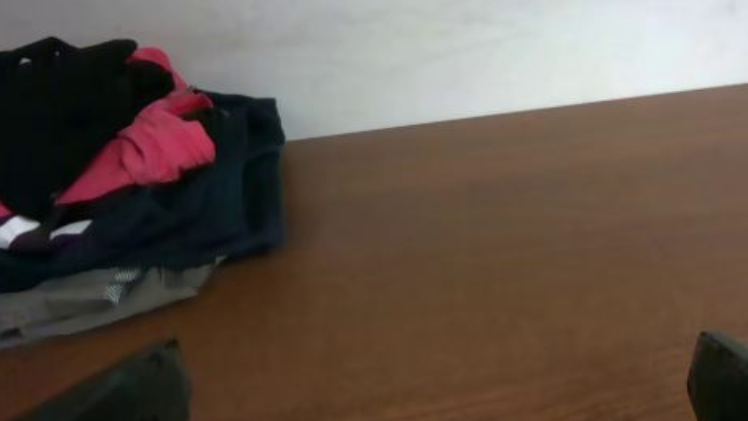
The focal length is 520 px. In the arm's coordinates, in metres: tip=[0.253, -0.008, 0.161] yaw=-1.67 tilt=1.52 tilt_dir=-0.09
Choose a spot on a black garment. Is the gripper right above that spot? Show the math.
Black garment: pixel (34, 103)
Spot straight below the gripper: below the picture
Offset right in the picture ≈ -0.296 m
Offset up in the picture ≈ 0.276 m
Picture right, in the arm's axes = (cos(yaw), sin(yaw)) = (cos(-1.67), sin(-1.67)) = (-0.099, -0.995)
Picture up, in the arm's axes = (-sin(yaw), cos(yaw)) = (0.995, -0.099)
Move = offset right × picture right + offset up × picture up = -0.296 × (-0.099, -0.995) + 0.276 × (0.995, -0.099) = (0.304, 0.267) m
Target = tip + move = (0.253, -0.008) + (0.304, 0.267) = (0.557, 0.259) m
Distance to move = √(0.304² + 0.267²) = 0.405 m
Lined up (within 0.02 m)? 0.405 ≥ 0.02, so no
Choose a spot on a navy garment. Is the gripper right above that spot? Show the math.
Navy garment: pixel (208, 216)
Spot straight below the gripper: below the picture
Offset right in the picture ≈ -0.182 m
Offset up in the picture ≈ 0.248 m
Picture right, in the arm's axes = (cos(yaw), sin(yaw)) = (cos(-1.67), sin(-1.67)) = (-0.099, -0.995)
Picture up, in the arm's axes = (-sin(yaw), cos(yaw)) = (0.995, -0.099)
Move = offset right × picture right + offset up × picture up = -0.182 × (-0.099, -0.995) + 0.248 × (0.995, -0.099) = (0.265, 0.157) m
Target = tip + move = (0.253, -0.008) + (0.265, 0.157) = (0.518, 0.149) m
Distance to move = √(0.265² + 0.157²) = 0.308 m
Lined up (within 0.02 m)? 0.308 ≥ 0.02, so no
